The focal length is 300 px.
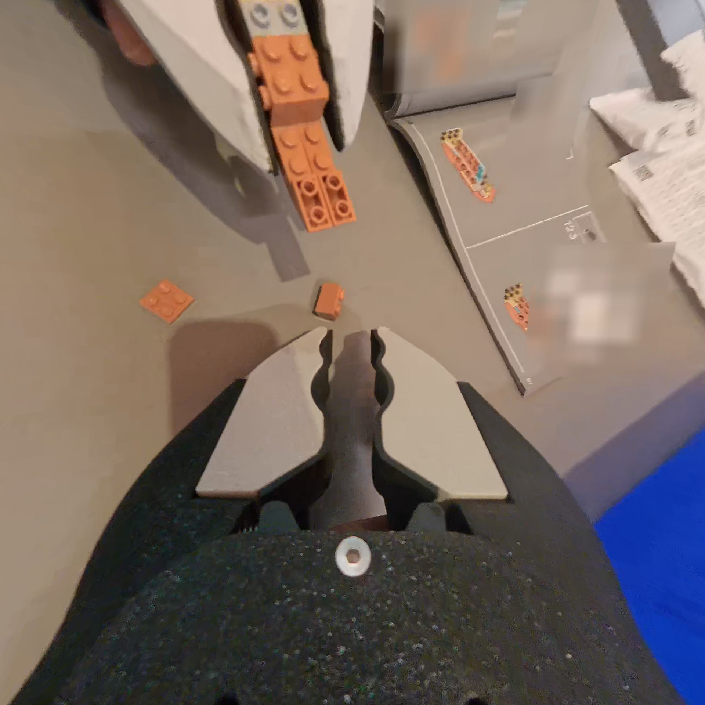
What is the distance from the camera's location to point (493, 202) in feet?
0.625

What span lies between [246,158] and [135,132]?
4.35 inches

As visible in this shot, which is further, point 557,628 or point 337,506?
point 337,506

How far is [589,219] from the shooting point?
21.3cm

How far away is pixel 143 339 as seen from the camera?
0.136m

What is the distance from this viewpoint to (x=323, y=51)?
0.081 meters

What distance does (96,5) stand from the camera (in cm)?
9.2

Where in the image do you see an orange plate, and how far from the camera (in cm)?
(166, 300), 13.8 cm

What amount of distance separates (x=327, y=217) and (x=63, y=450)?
0.463ft

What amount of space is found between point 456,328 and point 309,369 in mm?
110

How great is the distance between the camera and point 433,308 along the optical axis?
0.174 m

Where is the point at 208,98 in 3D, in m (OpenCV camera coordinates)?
(-0.040, -0.071, 0.083)

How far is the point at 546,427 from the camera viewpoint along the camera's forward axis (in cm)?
17.6

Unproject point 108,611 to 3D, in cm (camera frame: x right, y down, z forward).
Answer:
(-3.8, 4.0, 4.6)

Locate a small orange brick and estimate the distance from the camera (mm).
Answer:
(329,300), 150 mm

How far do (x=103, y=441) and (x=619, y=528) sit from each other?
10.07 inches

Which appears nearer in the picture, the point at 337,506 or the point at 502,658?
the point at 502,658

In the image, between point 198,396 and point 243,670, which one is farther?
point 198,396

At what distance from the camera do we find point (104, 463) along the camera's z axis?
0.406ft
